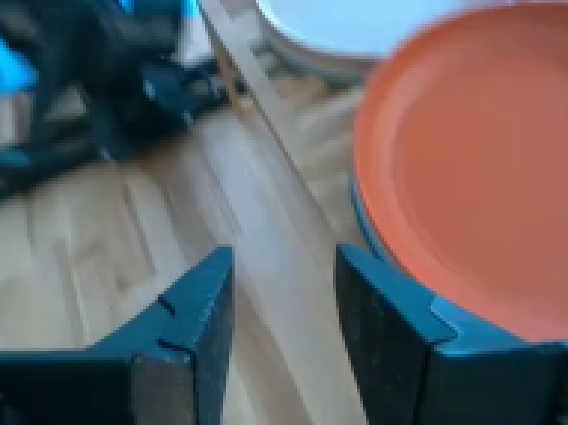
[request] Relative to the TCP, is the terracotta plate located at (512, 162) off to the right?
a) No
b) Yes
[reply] b
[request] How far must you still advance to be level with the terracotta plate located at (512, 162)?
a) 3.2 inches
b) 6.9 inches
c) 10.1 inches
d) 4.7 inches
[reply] d
